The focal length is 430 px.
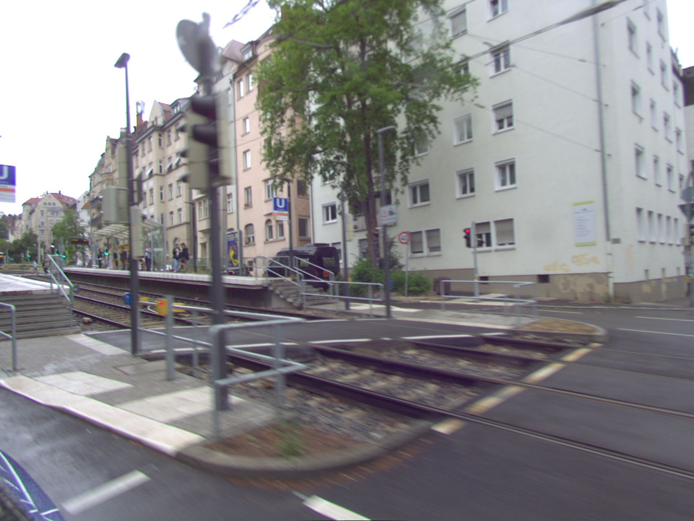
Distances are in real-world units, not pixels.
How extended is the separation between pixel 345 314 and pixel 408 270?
12.0 m

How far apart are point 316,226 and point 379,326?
69.5 feet

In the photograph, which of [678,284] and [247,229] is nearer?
[678,284]

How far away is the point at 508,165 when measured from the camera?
812 inches

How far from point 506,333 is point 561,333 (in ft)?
3.53

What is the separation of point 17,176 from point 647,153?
24.6 meters

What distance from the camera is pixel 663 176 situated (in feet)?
71.9

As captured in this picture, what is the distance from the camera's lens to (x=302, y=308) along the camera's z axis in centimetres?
1511

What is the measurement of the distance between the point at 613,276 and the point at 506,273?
4.61 meters

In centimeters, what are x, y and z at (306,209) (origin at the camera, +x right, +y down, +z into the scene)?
(-332, -404, 3559)

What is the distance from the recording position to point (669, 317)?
12468 mm

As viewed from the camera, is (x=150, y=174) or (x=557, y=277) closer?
(x=557, y=277)

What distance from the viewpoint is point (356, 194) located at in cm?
2341

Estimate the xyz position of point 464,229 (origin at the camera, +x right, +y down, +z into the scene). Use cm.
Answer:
(611, -159, 2229)

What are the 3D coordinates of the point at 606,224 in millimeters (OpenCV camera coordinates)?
(10540, -1419, 17338)

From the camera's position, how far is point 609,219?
17.2 meters

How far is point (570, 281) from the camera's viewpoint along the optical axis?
18392 millimetres

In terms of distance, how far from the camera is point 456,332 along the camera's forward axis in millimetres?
9584

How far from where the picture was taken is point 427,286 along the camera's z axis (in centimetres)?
2075

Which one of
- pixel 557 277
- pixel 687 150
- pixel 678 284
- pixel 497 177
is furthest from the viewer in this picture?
pixel 687 150

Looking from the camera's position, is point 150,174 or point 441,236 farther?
point 150,174

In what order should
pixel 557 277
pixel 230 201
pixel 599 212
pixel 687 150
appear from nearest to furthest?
pixel 599 212 → pixel 557 277 → pixel 687 150 → pixel 230 201

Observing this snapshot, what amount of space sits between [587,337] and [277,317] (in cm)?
927
